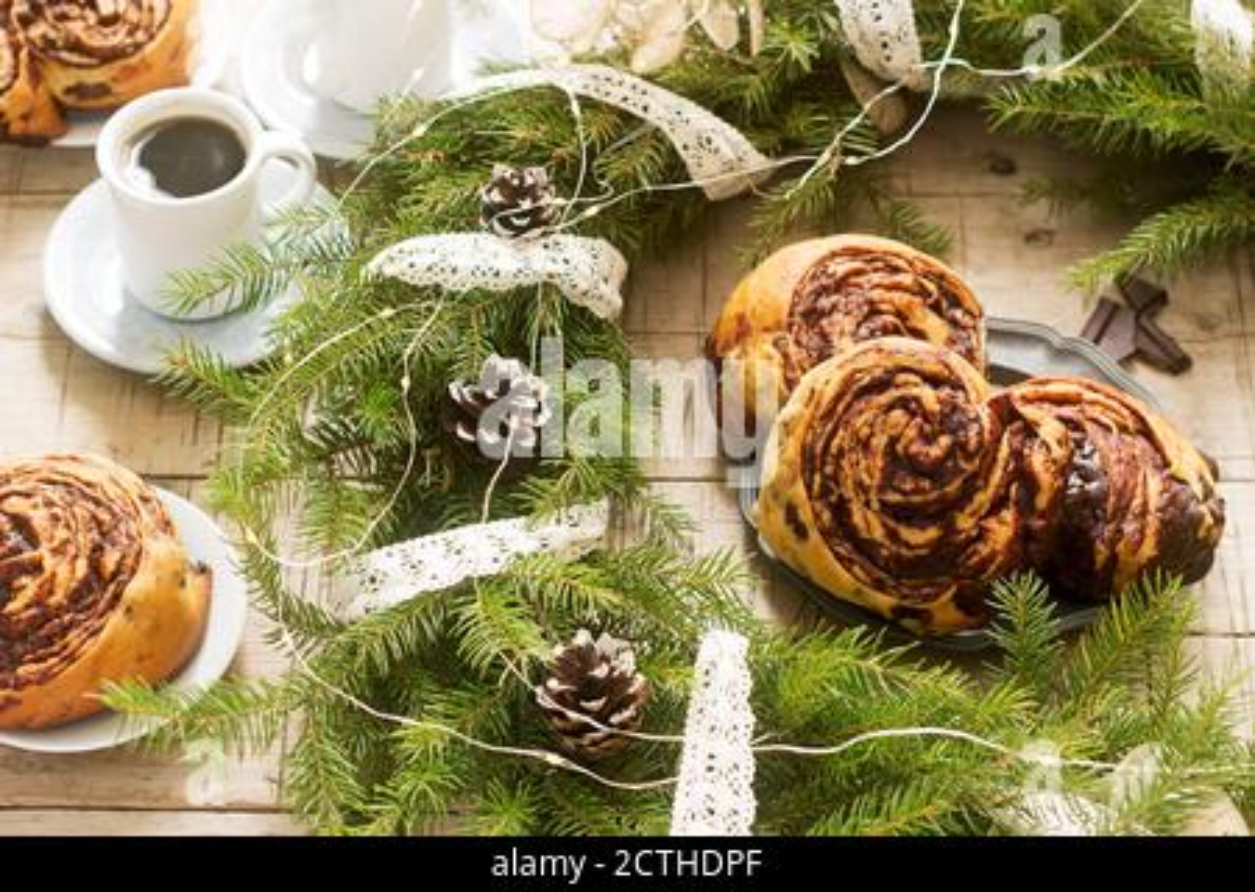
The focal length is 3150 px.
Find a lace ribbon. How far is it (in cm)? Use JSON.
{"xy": [665, 112], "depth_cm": 148.2}
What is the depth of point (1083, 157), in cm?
157.4
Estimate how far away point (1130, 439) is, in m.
1.403
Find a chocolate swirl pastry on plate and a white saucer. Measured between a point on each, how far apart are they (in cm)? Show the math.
Chocolate swirl pastry on plate: pixel (974, 489), depth ≈ 137.7 cm
White saucer: pixel (118, 313), depth ≈ 151.2 cm
Gap across the image ≈ 40.4 cm
Depth gap = 151.2 - 137.7 = 13.5 cm
Straight-line distance = √(gap across the image² + depth gap²) = √(40.4² + 13.5²) = 42.6 cm
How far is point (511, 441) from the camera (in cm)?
140.1
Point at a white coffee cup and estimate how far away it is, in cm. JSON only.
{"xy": [196, 216], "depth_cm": 146.6}
